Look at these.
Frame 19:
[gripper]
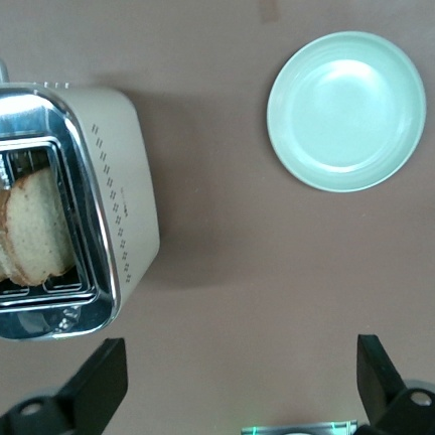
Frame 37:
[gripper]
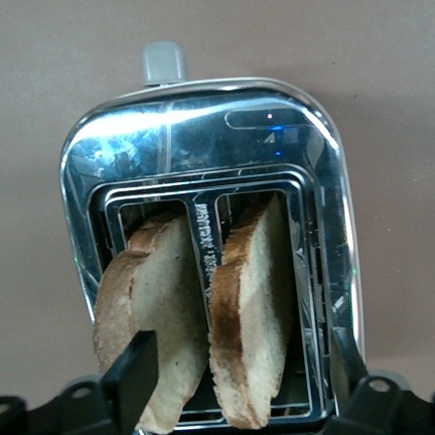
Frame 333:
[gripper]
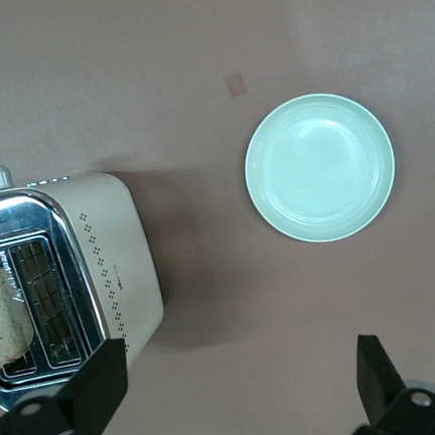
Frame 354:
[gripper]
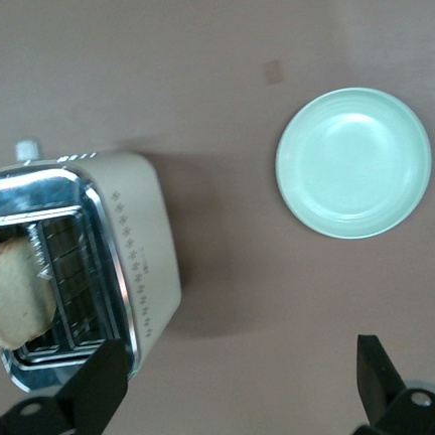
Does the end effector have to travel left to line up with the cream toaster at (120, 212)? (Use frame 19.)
yes
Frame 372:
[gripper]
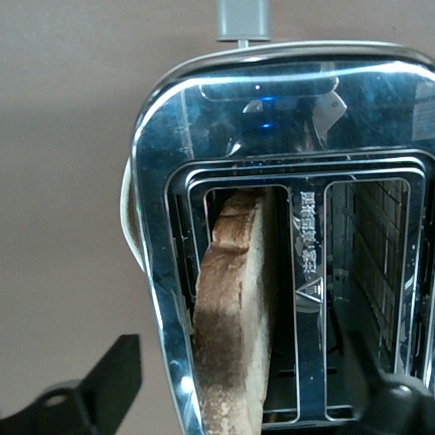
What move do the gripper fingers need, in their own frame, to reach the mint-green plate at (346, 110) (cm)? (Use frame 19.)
Shift 11.1 centimetres right, 14.4 centimetres up and 35.7 centimetres forward.
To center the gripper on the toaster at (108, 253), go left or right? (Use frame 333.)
Pretty sure it's left.
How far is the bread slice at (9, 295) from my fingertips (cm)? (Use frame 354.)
approx 32.1 centimetres
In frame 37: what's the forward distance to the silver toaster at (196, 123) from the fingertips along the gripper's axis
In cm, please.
Something like 3.1 centimetres.
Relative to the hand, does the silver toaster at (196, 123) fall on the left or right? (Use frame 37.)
I'm going with left.
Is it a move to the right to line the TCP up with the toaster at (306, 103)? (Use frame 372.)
yes
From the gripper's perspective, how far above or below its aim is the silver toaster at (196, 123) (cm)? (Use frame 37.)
The silver toaster at (196, 123) is 9.5 centimetres up.
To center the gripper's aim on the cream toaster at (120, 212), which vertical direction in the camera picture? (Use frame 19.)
Up from the camera's view.
